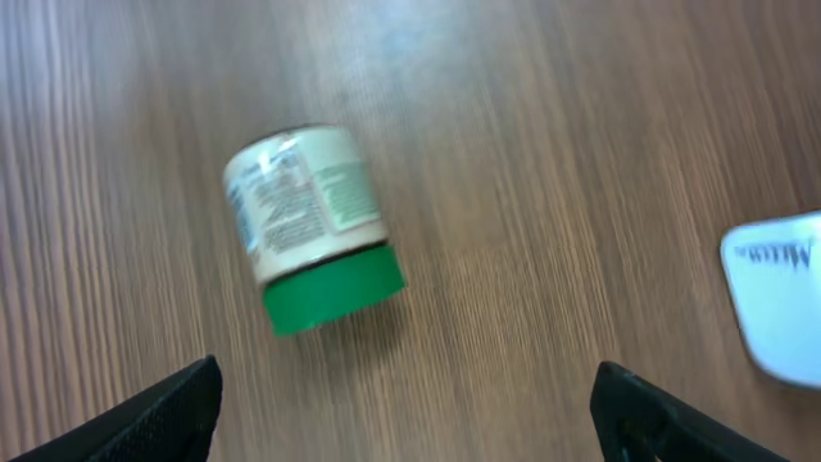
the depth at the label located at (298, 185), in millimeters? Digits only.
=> 173
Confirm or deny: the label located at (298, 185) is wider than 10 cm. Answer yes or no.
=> No.
